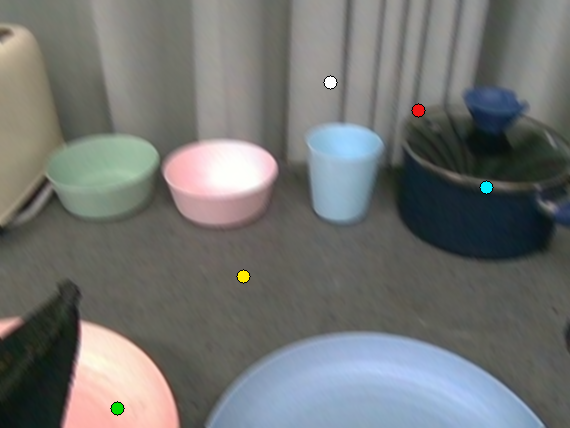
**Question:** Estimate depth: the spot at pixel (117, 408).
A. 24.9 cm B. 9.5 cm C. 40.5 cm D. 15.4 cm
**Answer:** C

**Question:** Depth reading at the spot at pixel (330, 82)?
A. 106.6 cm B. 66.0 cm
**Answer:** B

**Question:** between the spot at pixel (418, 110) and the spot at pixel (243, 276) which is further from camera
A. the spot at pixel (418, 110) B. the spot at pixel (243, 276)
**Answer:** A

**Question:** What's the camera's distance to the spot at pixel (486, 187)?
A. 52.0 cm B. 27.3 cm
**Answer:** A

